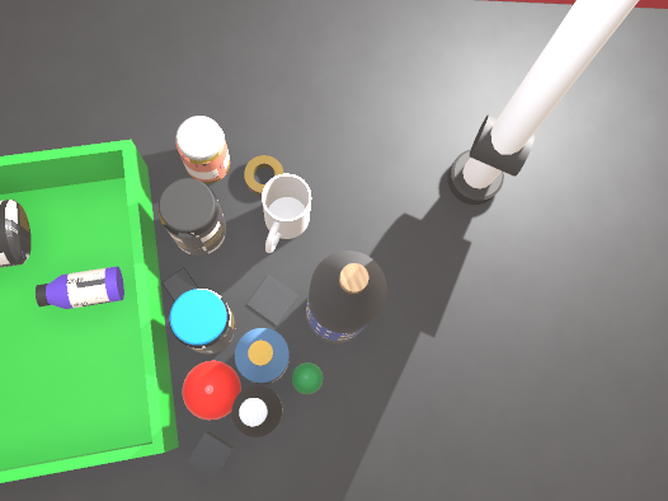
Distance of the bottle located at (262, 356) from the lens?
Its depth is about 0.922 m.
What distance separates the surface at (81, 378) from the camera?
Around 1.044 m.
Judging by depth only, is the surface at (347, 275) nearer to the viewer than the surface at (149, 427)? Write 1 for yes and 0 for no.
1
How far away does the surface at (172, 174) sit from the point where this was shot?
Estimated at 1.109 m.
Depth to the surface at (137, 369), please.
Looks like 1.050 m.
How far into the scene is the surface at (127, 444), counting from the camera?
The depth is 1.031 m.
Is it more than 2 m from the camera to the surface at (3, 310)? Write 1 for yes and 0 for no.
0
